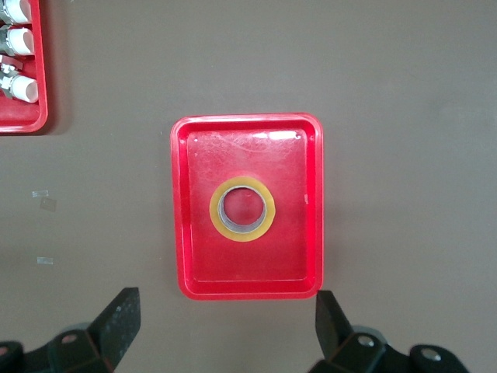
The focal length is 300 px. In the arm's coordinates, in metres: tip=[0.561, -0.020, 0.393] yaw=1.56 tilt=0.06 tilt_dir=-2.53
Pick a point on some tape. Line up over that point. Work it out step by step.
Tape: at (242, 231)
Spot straight below the gripper: (250, 204)
Gap right in the picture ≈ -0.013 m
Gap up in the picture ≈ -0.042 m
Picture right, in the arm's axes = (cos(yaw), sin(yaw)) = (cos(1.56), sin(1.56)) = (0.011, 1.000)
Picture up, in the arm's axes = (-sin(yaw), cos(yaw)) = (-1.000, 0.011)
Move = gap right × picture right + gap up × picture up = -0.013 × (0.011, 1.000) + (-0.042) × (-1.000, 0.011) = (0.042, -0.013) m
Goal = tip + move = (0.561, -0.020) + (0.042, -0.013) = (0.603, -0.033) m
Distance to move = √(0.042² + (-0.013)²) = 0.044 m
Lined up to begin with (within 0.02 m)? 0.044 ≥ 0.02, so no
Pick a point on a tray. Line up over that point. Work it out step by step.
Tray: at (195, 155)
Spot straight below the gripper: (250, 204)
Gap right in the picture ≈ -0.099 m
Gap up in the picture ≈ 0.093 m
Picture right, in the arm's axes = (cos(yaw), sin(yaw)) = (cos(1.56), sin(1.56)) = (0.011, 1.000)
Picture up, in the arm's axes = (-sin(yaw), cos(yaw)) = (-1.000, 0.011)
Move = gap right × picture right + gap up × picture up = -0.099 × (0.011, 1.000) + 0.093 × (-1.000, 0.011) = (-0.094, -0.098) m
Goal = tip + move = (0.561, -0.020) + (-0.094, -0.098) = (0.467, -0.118) m
Distance to move = √((-0.094)² + (-0.098)²) = 0.136 m
Lined up to begin with (within 0.02 m)? 0.136 ≥ 0.02, so no
